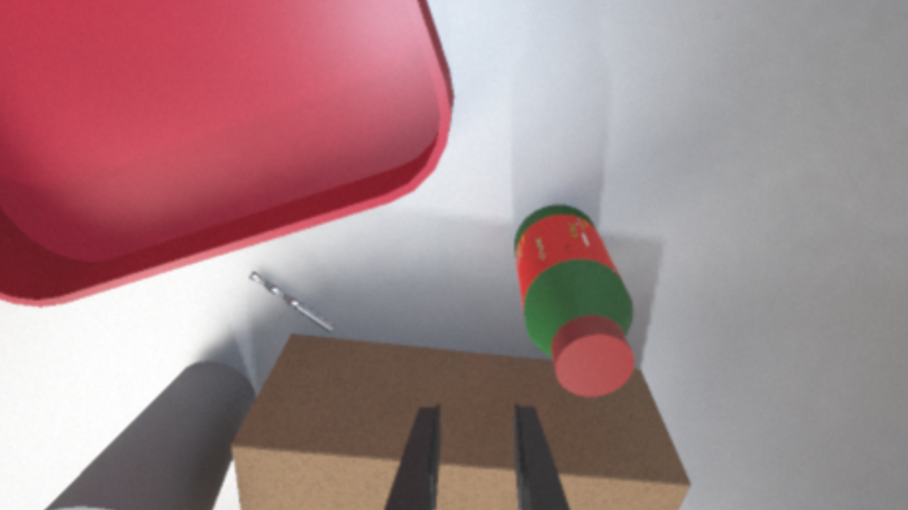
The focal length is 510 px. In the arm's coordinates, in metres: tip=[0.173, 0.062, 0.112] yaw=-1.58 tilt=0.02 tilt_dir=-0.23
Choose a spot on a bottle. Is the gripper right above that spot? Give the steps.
Bottle: pixel (575, 299)
Going straight down, the gripper lands at: (476, 174)
Gap right in the image ≈ 0.040 m
Gap up in the image ≈ -0.024 m
Image right, in the arm's axes = (cos(yaw), sin(yaw)) = (cos(-1.58), sin(-1.58)) = (-0.009, -1.000)
Image up, in the arm's axes = (-sin(yaw), cos(yaw)) = (1.000, -0.009)
Move = gap right × image right + gap up × image up = 0.040 × (-0.009, -1.000) + (-0.024) × (1.000, -0.009) = (-0.024, -0.040) m
New position = tip + move = (0.173, 0.062) + (-0.024, -0.040) = (0.149, 0.022) m
Distance to move = √((-0.024)² + (-0.040)²) = 0.047 m
Lined up (within 0.02 m)? 0.047 ≥ 0.02, so no
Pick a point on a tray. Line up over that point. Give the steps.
Tray: pixel (134, 35)
Going straight down, the gripper lands at: (476, 174)
Gap right in the image ≈ -0.157 m
Gap up in the image ≈ 0.066 m
Image right, in the arm's axes = (cos(yaw), sin(yaw)) = (cos(-1.58), sin(-1.58)) = (-0.009, -1.000)
Image up, in the arm's axes = (-sin(yaw), cos(yaw)) = (1.000, -0.009)
Move = gap right × image right + gap up × image up = -0.157 × (-0.009, -1.000) + 0.066 × (1.000, -0.009) = (0.067, 0.156) m
New position = tip + move = (0.173, 0.062) + (0.067, 0.156) = (0.240, 0.218) m
Distance to move = √(0.067² + 0.156²) = 0.170 m
Lined up before the move (within 0.02 m)? 0.170 ≥ 0.02, so no
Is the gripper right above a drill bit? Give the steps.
Drill bit: pixel (293, 303)
Going straight down, the gripper lands at: (476, 174)
Gap right in the image ≈ -0.108 m
Gap up in the image ≈ -0.078 m
Image right, in the arm's axes = (cos(yaw), sin(yaw)) = (cos(-1.58), sin(-1.58)) = (-0.009, -1.000)
Image up, in the arm's axes = (-sin(yaw), cos(yaw)) = (1.000, -0.009)
Move = gap right × image right + gap up × image up = -0.108 × (-0.009, -1.000) + (-0.078) × (1.000, -0.009) = (-0.077, 0.109) m
New position = tip + move = (0.173, 0.062) + (-0.077, 0.109) = (0.096, 0.171) m
Distance to move = √((-0.077)² + 0.109²) = 0.133 m
Lined up (within 0.02 m)? 0.133 ≥ 0.02, so no
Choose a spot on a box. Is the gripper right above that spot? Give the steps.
Box: pixel (350, 454)
Going straight down, the gripper lands at: (476, 174)
Gap right in the image ≈ -0.060 m
Gap up in the image ≈ -0.109 m
Image right, in the arm's axes = (cos(yaw), sin(yaw)) = (cos(-1.58), sin(-1.58)) = (-0.009, -1.000)
Image up, in the arm's axes = (-sin(yaw), cos(yaw)) = (1.000, -0.009)
Move = gap right × image right + gap up × image up = -0.060 × (-0.009, -1.000) + (-0.109) × (1.000, -0.009) = (-0.108, 0.061) m
New position = tip + move = (0.173, 0.062) + (-0.108, 0.061) = (0.065, 0.123) m
Distance to move = √((-0.108)² + 0.061²) = 0.124 m
Lined up (within 0.02 m)? 0.124 ≥ 0.02, so no
